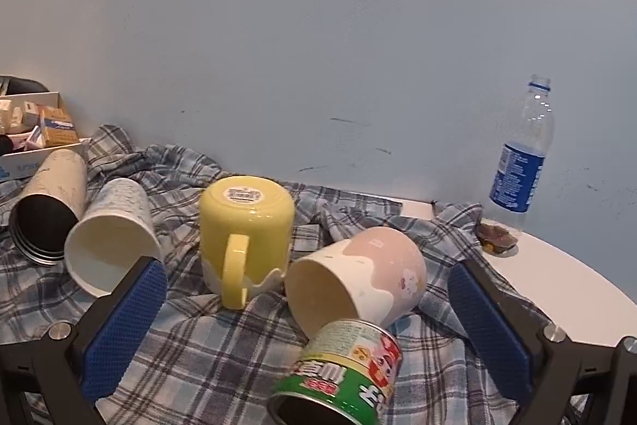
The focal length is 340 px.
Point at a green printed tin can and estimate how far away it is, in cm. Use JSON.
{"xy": [331, 403], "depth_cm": 13.7}
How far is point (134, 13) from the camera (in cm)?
46.9
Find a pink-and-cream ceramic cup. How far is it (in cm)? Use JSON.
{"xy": [370, 277], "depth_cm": 21.8}
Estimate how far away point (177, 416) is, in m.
0.163
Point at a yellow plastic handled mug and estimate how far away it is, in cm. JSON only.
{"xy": [246, 213], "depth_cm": 26.0}
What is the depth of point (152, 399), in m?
0.170
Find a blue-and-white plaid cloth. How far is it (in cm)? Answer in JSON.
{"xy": [186, 413], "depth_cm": 16.7}
